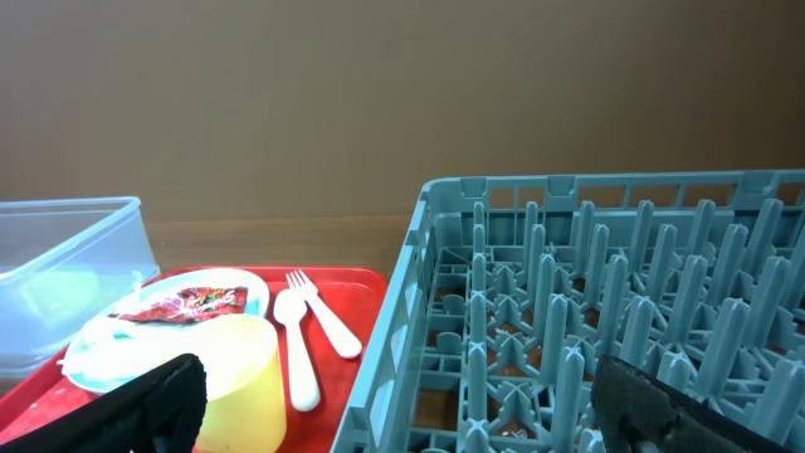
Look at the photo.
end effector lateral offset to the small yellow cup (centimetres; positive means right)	-11.7
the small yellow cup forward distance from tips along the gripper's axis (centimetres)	15.3
